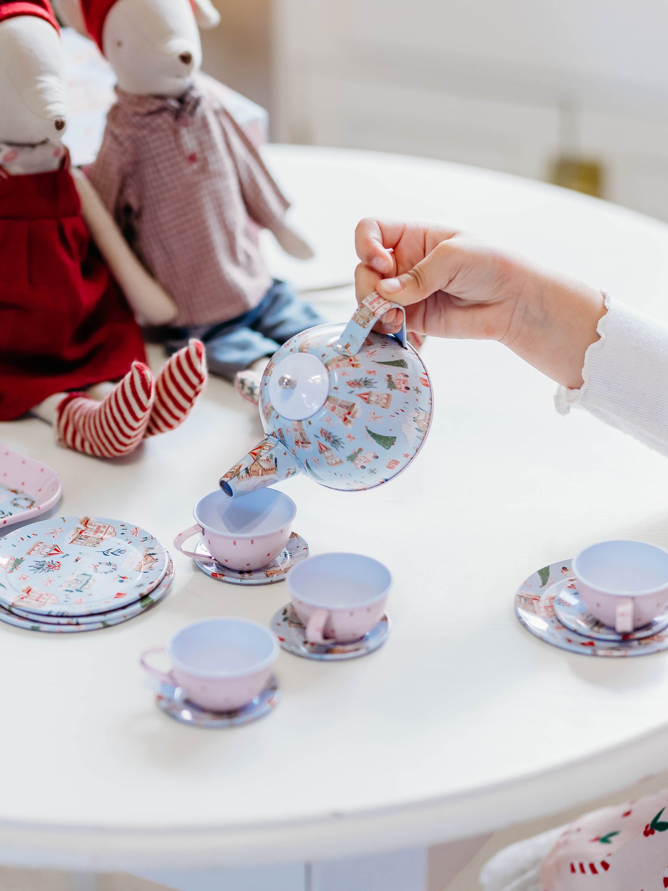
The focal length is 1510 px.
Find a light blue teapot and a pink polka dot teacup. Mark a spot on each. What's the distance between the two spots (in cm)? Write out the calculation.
Light blue teapot: at (340, 408), depth ≈ 88.3 cm
Pink polka dot teacup: at (219, 662), depth ≈ 81.4 cm
Difference in the image plane ≈ 15.3 cm
Depth difference = 88.3 − 81.4 = 6.9 cm
Straight-line distance = √(difference in the image plane² + depth difference²) = √(15.3² + 6.9²) = 16.8 cm
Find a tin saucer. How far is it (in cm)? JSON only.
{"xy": [216, 718], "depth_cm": 78.5}
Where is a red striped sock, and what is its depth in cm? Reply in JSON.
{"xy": [109, 417], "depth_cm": 102.0}
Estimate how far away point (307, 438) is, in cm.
89.3
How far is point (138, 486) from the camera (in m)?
1.02
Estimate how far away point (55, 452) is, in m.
1.07
